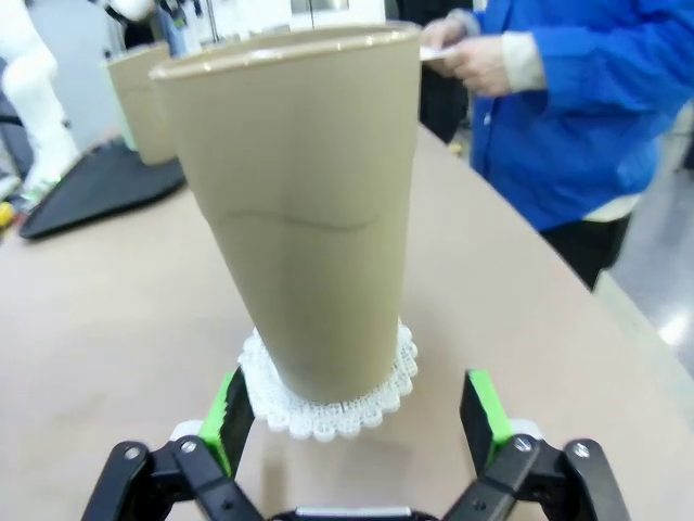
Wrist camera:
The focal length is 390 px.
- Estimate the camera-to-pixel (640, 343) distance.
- ~128.2 cm
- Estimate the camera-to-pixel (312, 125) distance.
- ~8.7 cm
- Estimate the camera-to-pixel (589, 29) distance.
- ~36.2 cm
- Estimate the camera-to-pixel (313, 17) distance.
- ~350.1 cm
